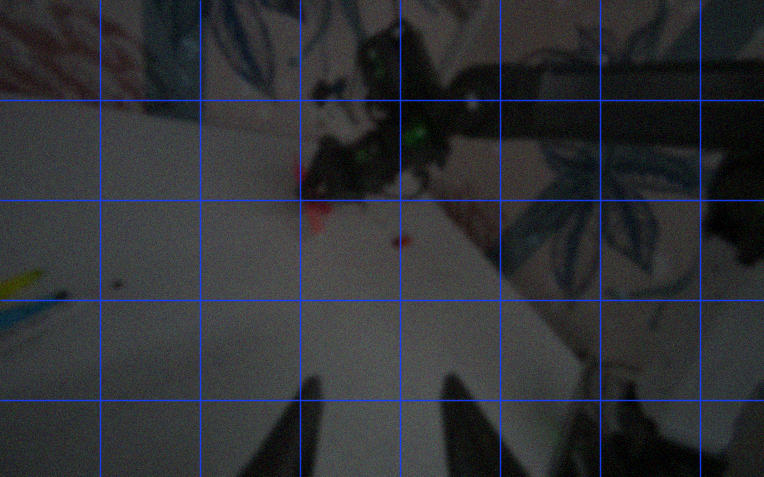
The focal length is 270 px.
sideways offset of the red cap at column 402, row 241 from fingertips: right 1.9 inches
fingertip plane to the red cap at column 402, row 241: 15.8 inches
